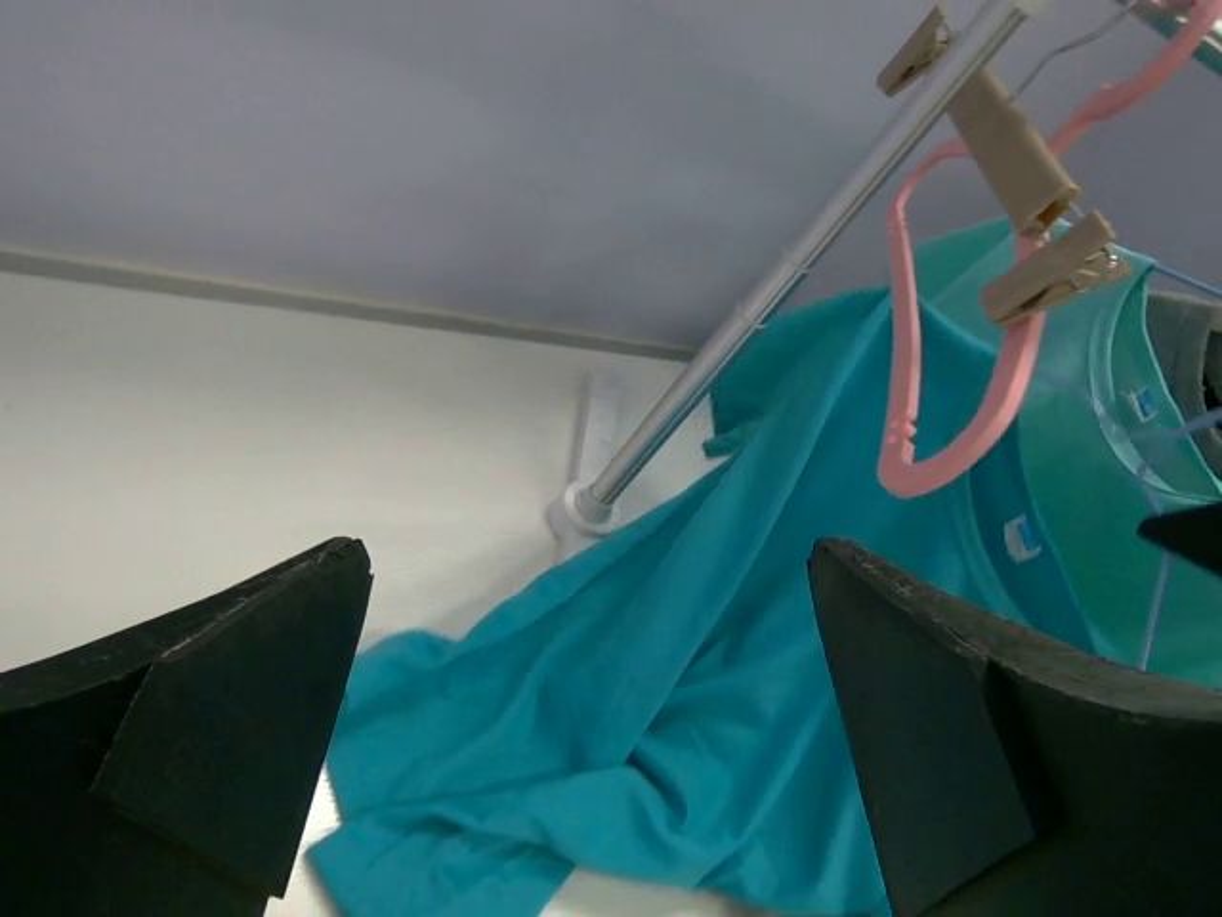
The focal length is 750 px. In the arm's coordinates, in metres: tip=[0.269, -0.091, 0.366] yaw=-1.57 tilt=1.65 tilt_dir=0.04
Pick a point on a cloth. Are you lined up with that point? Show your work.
Cloth: pixel (634, 725)
Where the gripper would land if lowered straight down: below the picture
Gap right in the picture: about 0.173 m
Gap up in the picture: about 0.131 m
Picture right, in the arm's axes = (cos(yaw), sin(yaw)) = (cos(-1.57), sin(-1.57)) = (0.001, -1.000)
Picture up, in the arm's axes = (-sin(yaw), cos(yaw)) = (1.000, 0.001)
Move = gap right * picture right + gap up * picture up = 0.173 * (0.001, -1.000) + 0.131 * (1.000, 0.001) = (0.131, -0.173) m
New position = tip + move = (0.269, -0.091) + (0.131, -0.173) = (0.400, -0.264) m
Length of the move = sqrt(0.131^2 + (-0.173)^2) = 0.217 m
Lined up (within 0.02 m)? 0.217 >= 0.02, so no
